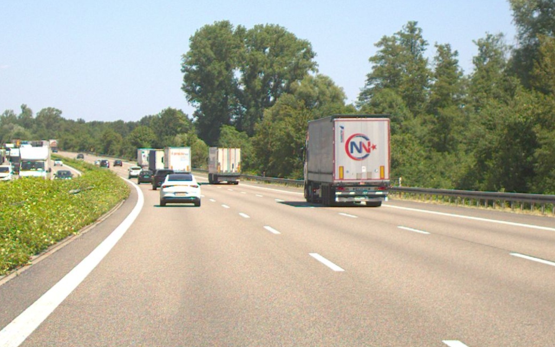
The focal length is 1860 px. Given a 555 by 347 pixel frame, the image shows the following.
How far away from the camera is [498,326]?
1850 cm

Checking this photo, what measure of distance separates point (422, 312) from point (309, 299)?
2166 mm

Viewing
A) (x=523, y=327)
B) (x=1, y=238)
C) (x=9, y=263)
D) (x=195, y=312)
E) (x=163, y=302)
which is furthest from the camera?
(x=1, y=238)

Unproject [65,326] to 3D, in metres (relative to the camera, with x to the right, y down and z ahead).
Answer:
(-2.07, 1.48, 18.02)

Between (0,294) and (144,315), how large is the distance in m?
3.89

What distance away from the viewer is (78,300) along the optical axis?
852 inches

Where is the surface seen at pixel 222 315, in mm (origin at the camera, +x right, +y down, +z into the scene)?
(-577, 1494, 19571)

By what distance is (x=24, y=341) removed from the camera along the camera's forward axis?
16.3 meters

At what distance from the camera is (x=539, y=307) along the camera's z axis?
2103 cm

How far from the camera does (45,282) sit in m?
25.0

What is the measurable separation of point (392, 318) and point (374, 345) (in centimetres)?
305

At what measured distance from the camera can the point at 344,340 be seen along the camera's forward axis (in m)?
16.9

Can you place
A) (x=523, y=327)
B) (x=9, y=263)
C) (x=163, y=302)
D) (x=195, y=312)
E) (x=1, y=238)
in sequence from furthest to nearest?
(x=1, y=238)
(x=9, y=263)
(x=163, y=302)
(x=195, y=312)
(x=523, y=327)

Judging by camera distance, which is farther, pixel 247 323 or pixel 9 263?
pixel 9 263

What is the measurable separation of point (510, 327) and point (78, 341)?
14.9 ft

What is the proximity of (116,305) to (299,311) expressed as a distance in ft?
7.00

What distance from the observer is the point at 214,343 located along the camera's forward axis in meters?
16.5

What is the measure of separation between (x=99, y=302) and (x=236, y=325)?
3604 mm

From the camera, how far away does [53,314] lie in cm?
1948

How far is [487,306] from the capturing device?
2130 centimetres

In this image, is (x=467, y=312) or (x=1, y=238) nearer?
(x=467, y=312)

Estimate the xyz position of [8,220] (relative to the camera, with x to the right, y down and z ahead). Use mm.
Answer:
(-4933, 855, 33980)

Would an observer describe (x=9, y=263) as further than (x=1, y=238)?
No
